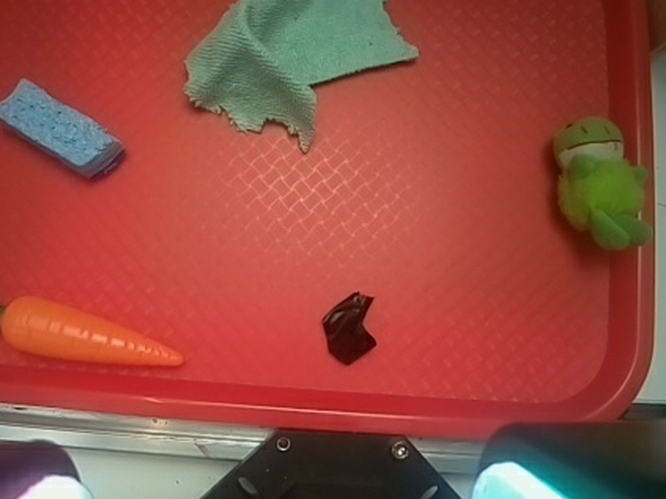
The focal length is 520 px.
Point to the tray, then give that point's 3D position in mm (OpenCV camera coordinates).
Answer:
(262, 225), at (-38, -13, 284)

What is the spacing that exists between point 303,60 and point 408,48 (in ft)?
0.20

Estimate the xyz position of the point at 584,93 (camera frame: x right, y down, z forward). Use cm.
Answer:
(14.5, -9.0, 31.4)

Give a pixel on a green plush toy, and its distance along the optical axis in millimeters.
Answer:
[599,180], 278 millimeters

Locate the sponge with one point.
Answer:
(57,128)

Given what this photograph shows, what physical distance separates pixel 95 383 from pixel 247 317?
89 millimetres

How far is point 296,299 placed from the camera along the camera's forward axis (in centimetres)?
28.0

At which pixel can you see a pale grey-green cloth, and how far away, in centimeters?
(301, 41), 29.5 centimeters

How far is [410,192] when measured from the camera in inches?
11.60

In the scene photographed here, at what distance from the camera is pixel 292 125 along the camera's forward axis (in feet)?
0.94

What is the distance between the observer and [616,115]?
31.1 centimetres

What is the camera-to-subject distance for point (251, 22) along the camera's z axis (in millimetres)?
273

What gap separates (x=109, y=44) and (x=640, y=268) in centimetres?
31.9

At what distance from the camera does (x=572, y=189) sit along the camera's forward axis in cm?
28.5

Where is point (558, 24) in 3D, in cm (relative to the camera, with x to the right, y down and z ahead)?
(13.3, -13.2, 31.9)

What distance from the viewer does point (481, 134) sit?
30.4 cm

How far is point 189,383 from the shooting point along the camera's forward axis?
26.8 centimetres

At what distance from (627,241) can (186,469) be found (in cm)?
25.9

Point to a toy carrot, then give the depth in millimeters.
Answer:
(77, 331), 254 millimeters
